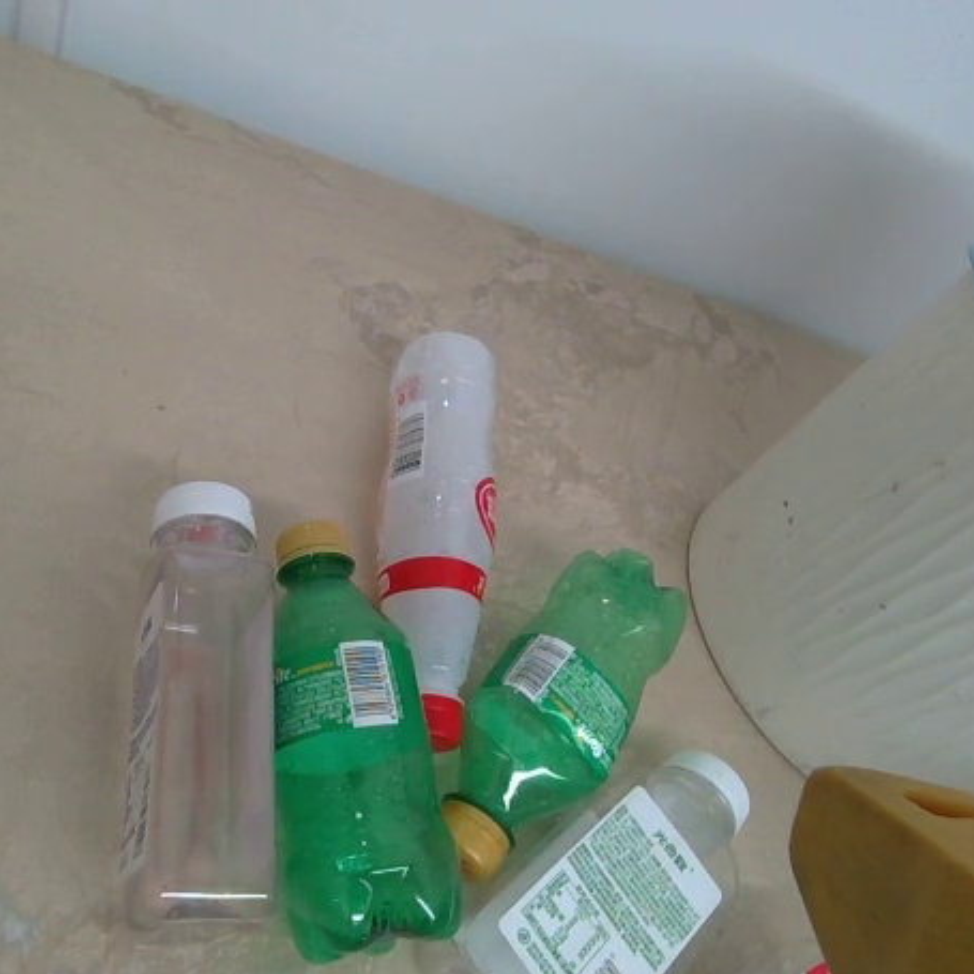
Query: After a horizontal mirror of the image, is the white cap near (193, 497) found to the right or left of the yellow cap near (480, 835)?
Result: right
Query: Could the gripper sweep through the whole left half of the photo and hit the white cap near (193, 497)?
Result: yes
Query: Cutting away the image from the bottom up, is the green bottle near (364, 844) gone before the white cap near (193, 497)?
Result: yes
